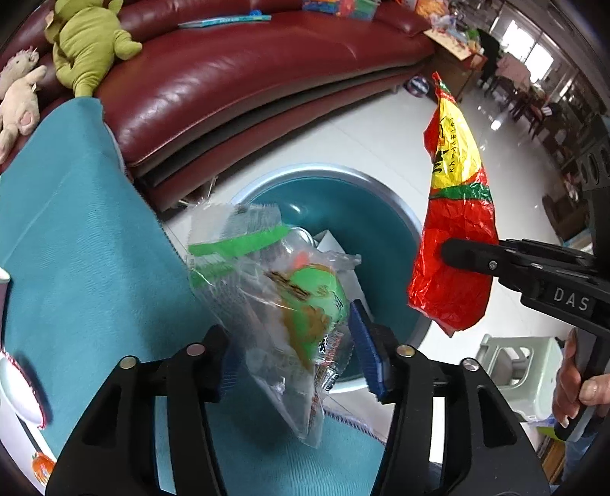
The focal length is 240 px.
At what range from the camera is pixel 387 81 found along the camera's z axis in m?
0.87

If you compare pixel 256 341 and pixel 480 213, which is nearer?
pixel 256 341

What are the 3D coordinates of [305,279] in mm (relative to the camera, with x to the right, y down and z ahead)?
(3, 12, 92)

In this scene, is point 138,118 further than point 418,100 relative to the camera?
No

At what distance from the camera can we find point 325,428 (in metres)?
0.13

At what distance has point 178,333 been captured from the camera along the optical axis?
114mm

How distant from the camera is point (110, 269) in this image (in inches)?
4.37

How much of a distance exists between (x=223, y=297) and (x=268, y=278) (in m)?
0.02

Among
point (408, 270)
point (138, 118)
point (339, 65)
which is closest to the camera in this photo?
point (408, 270)

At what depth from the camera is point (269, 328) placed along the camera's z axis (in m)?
0.09

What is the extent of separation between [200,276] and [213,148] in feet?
1.69

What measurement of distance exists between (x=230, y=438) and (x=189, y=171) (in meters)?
0.54

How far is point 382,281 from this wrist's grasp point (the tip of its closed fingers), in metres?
0.21

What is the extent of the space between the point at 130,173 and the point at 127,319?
0.36 m

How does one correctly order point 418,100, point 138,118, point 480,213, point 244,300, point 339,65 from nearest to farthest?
point 244,300 → point 480,213 → point 138,118 → point 339,65 → point 418,100

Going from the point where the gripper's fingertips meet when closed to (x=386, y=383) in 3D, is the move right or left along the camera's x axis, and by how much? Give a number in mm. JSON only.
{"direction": "right", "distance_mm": 30}

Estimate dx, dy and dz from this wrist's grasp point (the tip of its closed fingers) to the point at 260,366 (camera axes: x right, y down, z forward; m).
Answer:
(-0.015, 0.014, -0.043)

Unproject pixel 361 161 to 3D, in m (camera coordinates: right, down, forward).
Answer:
(0.254, -0.343, 0.860)

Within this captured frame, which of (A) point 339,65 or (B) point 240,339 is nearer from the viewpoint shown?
(B) point 240,339

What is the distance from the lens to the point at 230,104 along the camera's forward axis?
1.327ft

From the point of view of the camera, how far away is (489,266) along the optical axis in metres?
0.10

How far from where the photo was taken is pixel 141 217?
0.15 m

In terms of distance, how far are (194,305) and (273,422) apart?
87 mm

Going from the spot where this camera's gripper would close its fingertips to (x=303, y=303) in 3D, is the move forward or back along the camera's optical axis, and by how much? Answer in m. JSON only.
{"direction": "back", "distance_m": 0.044}

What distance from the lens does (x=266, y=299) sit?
84mm

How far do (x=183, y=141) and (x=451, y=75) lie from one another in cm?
161.7

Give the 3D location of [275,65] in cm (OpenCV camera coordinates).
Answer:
(-5.2, -42.3, 41.8)
